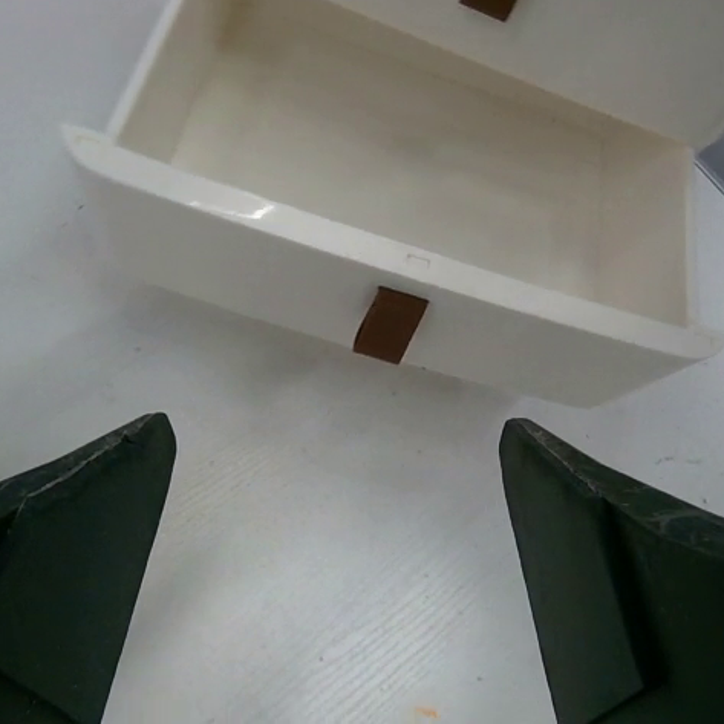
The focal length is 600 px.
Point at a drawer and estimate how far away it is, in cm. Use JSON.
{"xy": [300, 158], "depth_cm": 30.7}
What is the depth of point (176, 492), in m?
0.313
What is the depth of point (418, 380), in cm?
37.2
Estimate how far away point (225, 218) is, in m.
0.209
